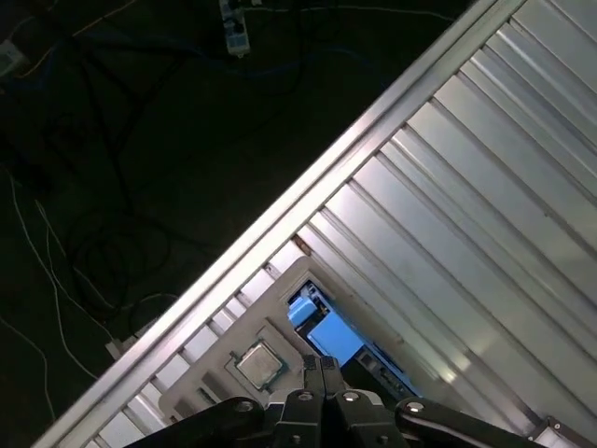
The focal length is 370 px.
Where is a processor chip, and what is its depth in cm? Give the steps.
Position in the image: (259, 364)
Edge pixels: (246, 352), (273, 379)
Apparent size = √((273 - 246)² + (379 - 352)²) = 38 px
True size ≈ 3.6 cm
Depth = focal length · true size / apparent size = 370 · 3.6 / 38 = 35.1 cm
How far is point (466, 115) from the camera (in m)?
0.38
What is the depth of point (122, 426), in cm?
36.1
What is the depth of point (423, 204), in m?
0.37
